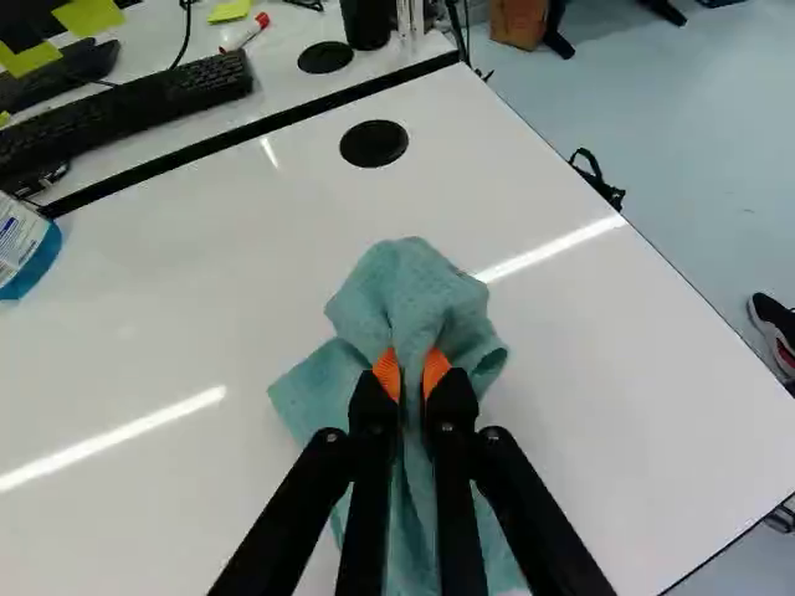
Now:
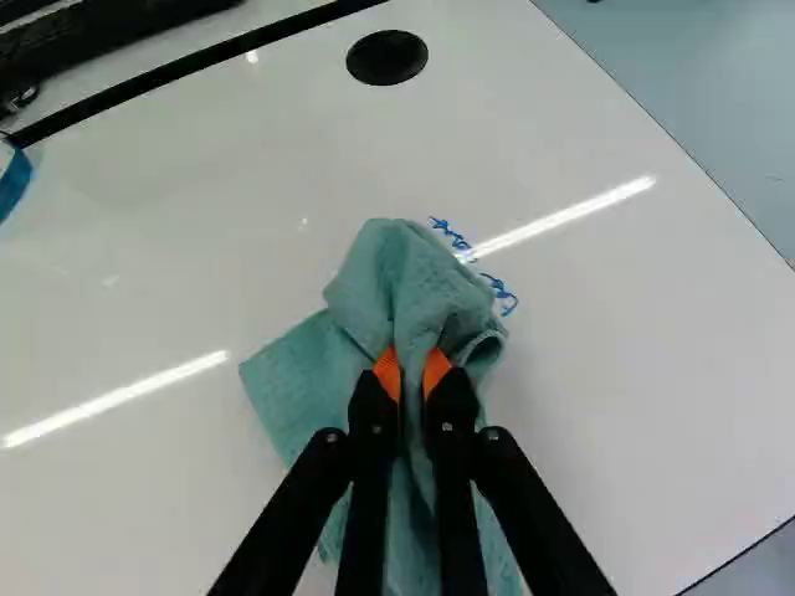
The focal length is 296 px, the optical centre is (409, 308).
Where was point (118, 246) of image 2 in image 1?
[140, 309]
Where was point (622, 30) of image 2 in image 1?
[591, 85]
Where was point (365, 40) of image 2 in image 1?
[355, 129]
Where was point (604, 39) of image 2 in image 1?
[574, 94]
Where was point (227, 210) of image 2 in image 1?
[237, 276]
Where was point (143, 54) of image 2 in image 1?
[163, 137]
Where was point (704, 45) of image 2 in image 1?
[667, 94]
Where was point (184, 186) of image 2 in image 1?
[200, 256]
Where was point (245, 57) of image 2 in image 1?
[253, 142]
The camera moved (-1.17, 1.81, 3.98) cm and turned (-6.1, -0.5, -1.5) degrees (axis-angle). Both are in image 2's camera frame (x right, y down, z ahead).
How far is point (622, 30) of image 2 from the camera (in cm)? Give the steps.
Same point in image 1: (591, 85)
Lens distortion: too large to triangulate
Estimated depth ≈ 142.7 cm
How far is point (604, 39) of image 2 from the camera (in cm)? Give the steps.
Same point in image 1: (574, 94)
Lens distortion: too large to triangulate
Estimated depth ≈ 139.7 cm
